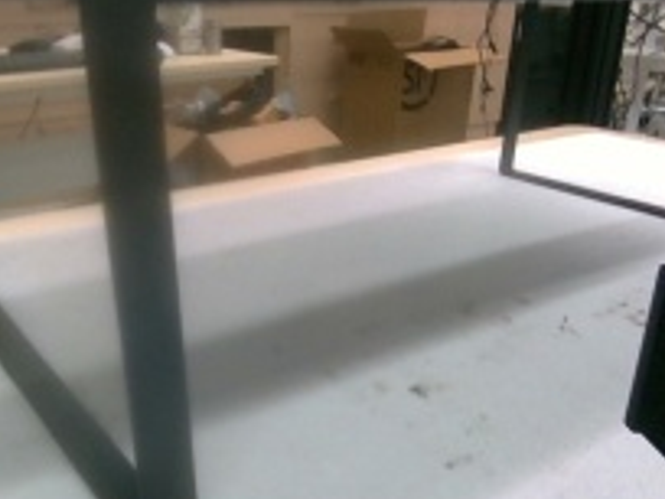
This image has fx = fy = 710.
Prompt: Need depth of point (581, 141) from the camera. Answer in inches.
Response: 26.8

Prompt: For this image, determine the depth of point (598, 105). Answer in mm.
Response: 1530

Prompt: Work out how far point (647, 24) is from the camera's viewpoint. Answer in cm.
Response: 262.9

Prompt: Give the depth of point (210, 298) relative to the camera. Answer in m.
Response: 0.328

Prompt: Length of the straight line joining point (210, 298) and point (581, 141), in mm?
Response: 463

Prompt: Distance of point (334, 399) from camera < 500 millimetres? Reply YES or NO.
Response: YES

